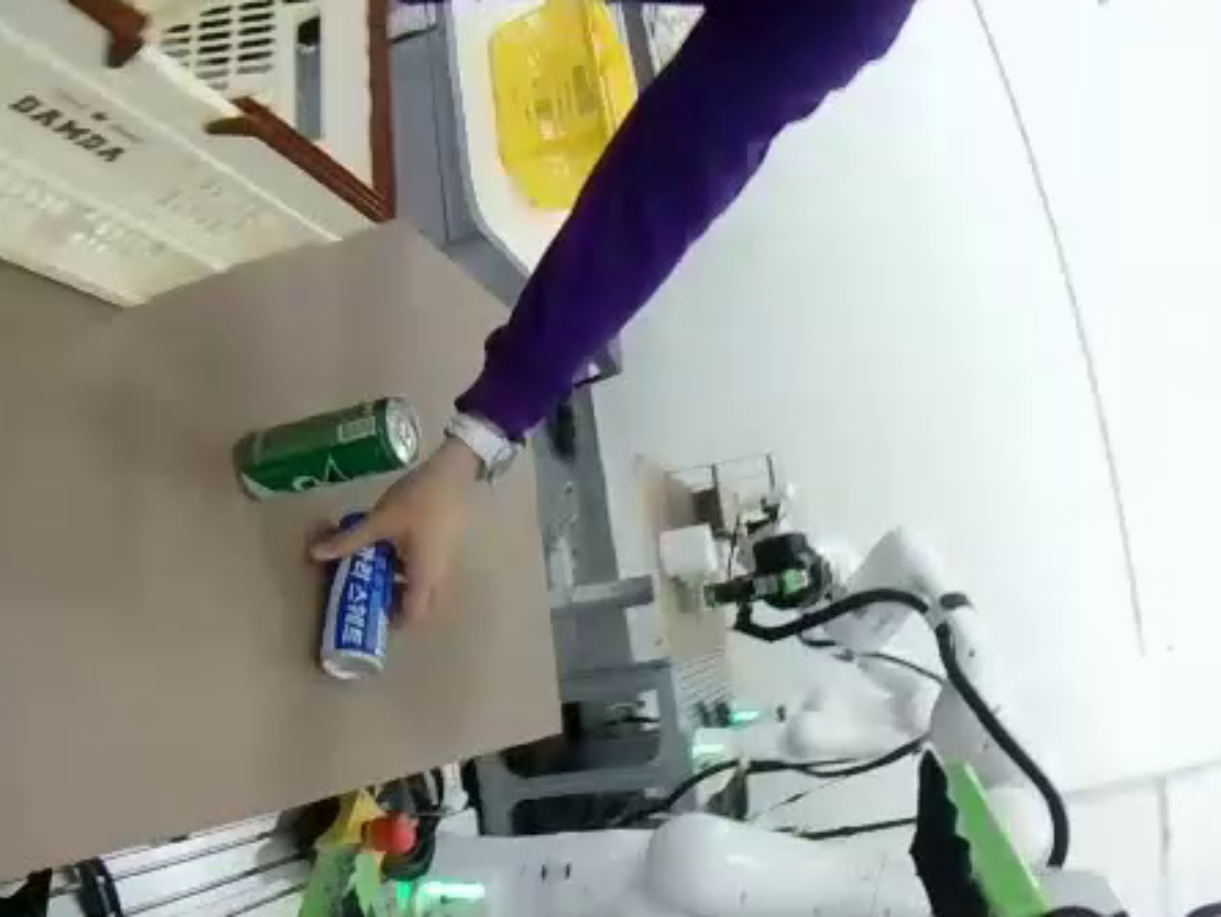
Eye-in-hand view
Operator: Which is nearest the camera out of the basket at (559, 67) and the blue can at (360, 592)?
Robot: The blue can.
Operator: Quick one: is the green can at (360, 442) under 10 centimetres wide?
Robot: Yep.
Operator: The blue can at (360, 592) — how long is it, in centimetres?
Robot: Roughly 11 centimetres.
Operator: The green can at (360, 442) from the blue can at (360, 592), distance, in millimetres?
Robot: Roughly 160 millimetres.
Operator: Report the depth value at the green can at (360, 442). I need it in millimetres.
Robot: Roughly 674 millimetres.
